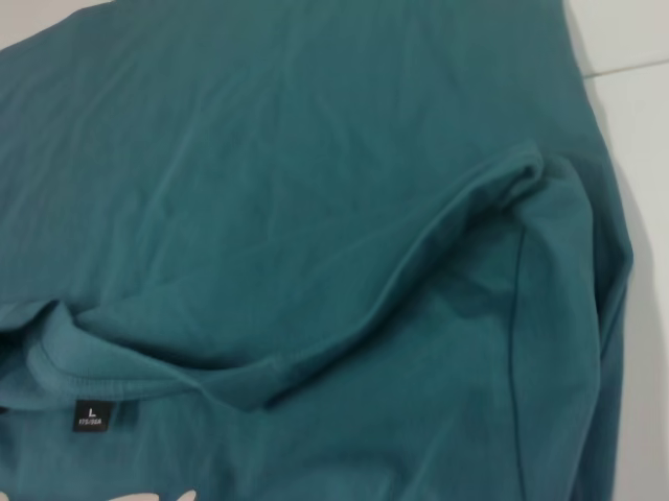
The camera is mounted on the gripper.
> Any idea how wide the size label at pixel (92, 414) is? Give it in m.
approx. 0.014 meters
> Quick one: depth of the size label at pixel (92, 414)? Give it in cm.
approx. 27.5 centimeters
